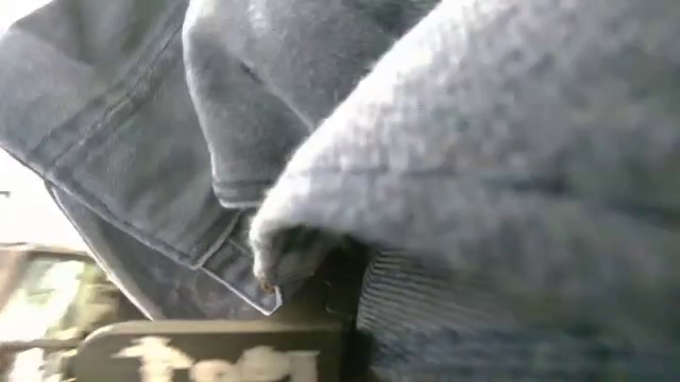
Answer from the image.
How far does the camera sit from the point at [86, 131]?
around 13.2 cm
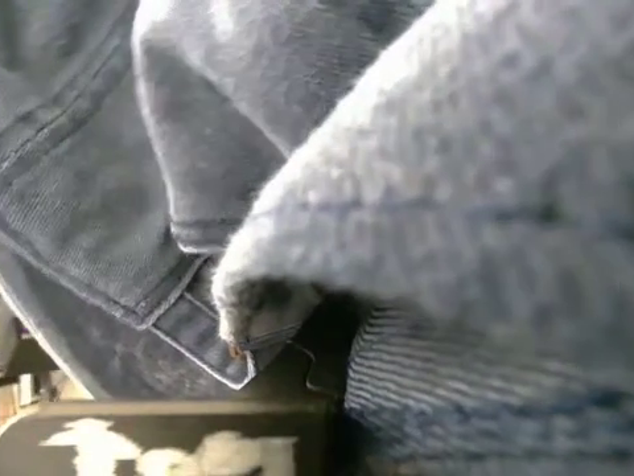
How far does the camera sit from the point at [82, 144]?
around 14.7 cm
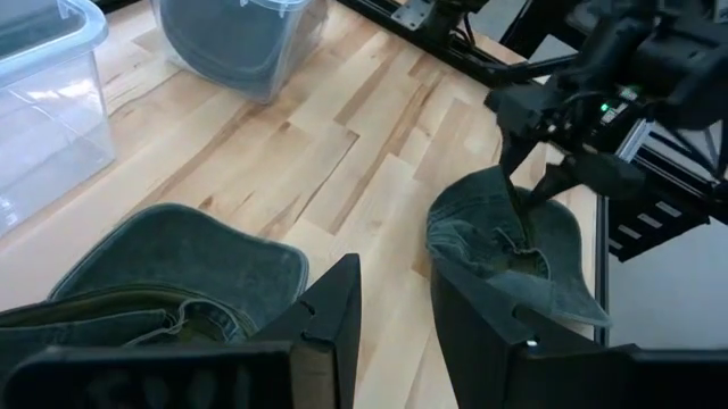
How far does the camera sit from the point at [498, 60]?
around 68.4 cm
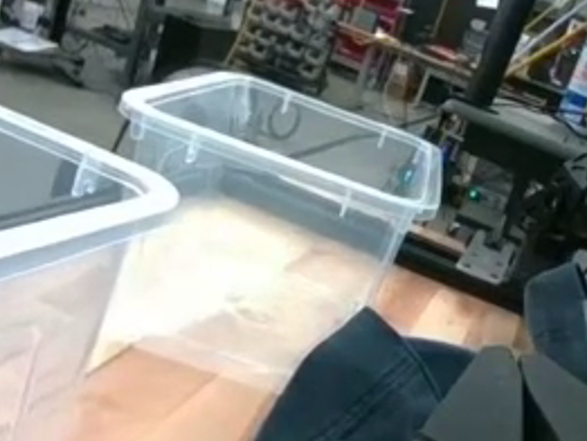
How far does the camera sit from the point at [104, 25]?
around 422.6 cm
